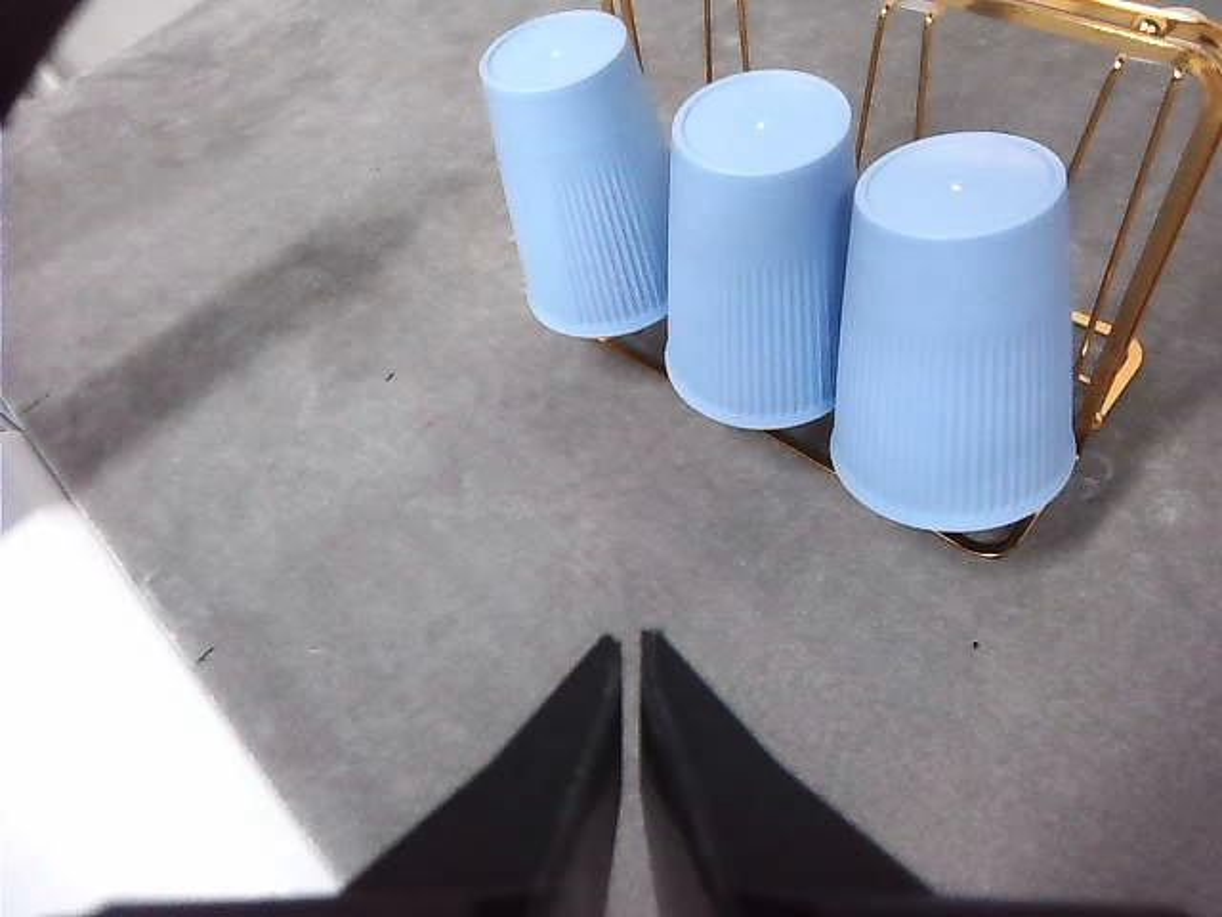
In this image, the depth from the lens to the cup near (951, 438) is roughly 27 centimetres.
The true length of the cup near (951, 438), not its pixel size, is 13 centimetres.
